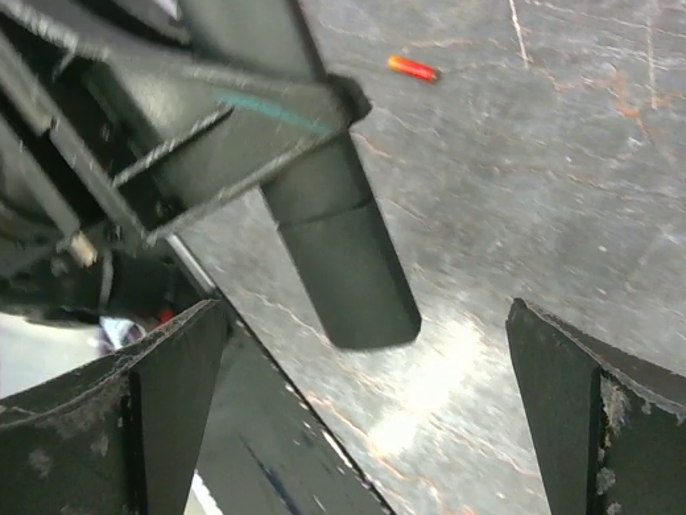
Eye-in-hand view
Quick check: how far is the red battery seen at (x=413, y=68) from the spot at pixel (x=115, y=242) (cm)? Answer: Estimated: 28.5 cm.
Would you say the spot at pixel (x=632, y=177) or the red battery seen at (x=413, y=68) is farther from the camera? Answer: The red battery seen at (x=413, y=68) is the farther one.
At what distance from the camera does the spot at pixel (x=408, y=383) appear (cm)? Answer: The camera is 35.5 cm from the spot at pixel (x=408, y=383).
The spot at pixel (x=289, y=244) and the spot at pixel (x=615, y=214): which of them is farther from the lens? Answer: The spot at pixel (x=615, y=214) lies farther out.
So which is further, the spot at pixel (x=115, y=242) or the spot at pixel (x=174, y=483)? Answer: It's the spot at pixel (x=115, y=242).
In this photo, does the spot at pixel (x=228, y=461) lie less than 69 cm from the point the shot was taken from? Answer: yes
